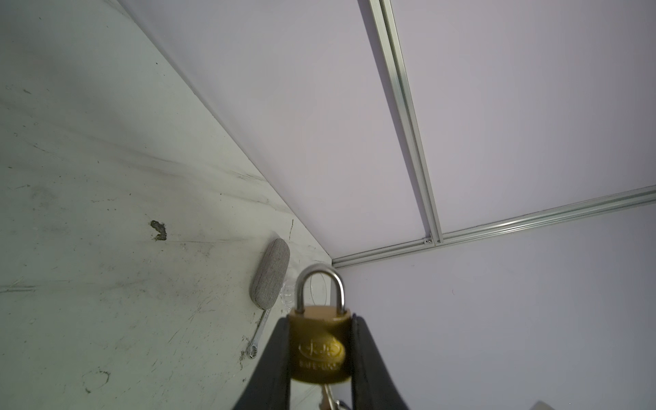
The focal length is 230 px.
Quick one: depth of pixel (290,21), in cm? 41.2
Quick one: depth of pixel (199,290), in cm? 37.8
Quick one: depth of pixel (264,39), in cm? 43.2
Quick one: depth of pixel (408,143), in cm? 53.2
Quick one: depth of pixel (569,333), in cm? 53.9
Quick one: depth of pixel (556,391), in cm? 50.2
